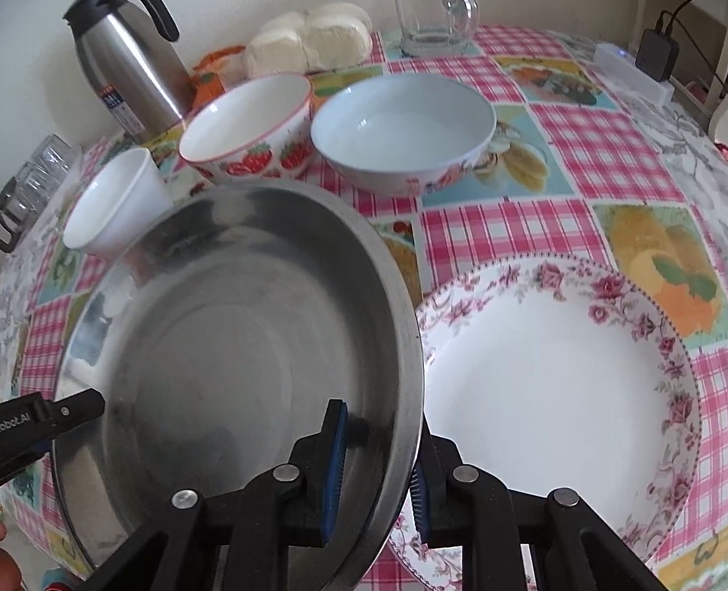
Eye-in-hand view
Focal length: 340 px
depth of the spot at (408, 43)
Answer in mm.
Estimated at 321 millimeters.

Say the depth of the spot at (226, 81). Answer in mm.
It's 340 millimeters away.

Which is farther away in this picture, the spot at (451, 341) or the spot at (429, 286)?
The spot at (429, 286) is the farther one.

